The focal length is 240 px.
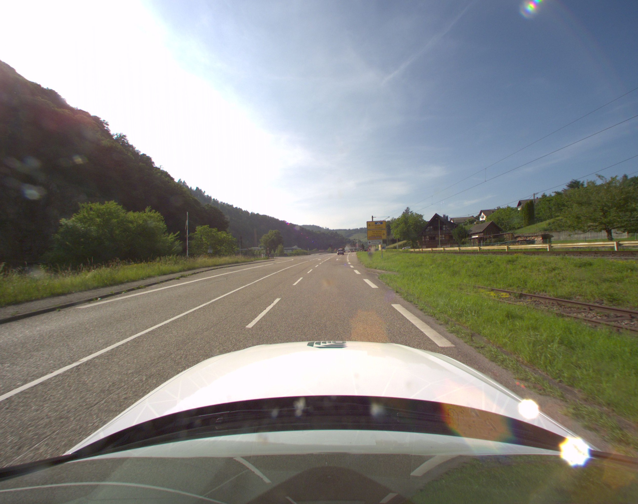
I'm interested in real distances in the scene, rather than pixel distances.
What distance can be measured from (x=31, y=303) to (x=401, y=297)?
32.7 ft

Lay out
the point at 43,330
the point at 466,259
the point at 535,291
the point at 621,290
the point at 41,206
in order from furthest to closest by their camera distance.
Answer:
the point at 41,206
the point at 466,259
the point at 535,291
the point at 621,290
the point at 43,330

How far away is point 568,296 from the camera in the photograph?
23.1 feet

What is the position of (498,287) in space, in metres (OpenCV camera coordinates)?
(6.27, 1.32, 8.58)

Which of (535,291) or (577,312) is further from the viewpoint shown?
(535,291)

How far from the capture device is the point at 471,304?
212 inches

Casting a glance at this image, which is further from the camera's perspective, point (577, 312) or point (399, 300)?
point (399, 300)

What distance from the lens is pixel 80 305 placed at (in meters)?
6.42

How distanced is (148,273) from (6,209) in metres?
79.1

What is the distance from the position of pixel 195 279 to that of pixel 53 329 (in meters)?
7.62

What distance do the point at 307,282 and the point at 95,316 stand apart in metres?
7.07

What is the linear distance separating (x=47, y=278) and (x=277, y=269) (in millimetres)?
11832

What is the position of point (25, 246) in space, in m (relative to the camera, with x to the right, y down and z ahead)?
(-70.76, -0.92, 56.73)

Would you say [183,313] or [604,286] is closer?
[183,313]

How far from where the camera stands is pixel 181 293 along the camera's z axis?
7982mm

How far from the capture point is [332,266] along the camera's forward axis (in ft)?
69.4

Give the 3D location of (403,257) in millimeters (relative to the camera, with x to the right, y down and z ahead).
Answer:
(7344, 583, 21966)

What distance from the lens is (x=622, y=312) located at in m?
5.38

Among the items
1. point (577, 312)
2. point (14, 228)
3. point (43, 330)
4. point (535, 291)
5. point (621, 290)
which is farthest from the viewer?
point (14, 228)

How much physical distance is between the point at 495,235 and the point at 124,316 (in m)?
61.1

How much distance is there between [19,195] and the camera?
5854 cm

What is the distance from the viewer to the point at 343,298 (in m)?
7.19

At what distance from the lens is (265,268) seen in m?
19.2
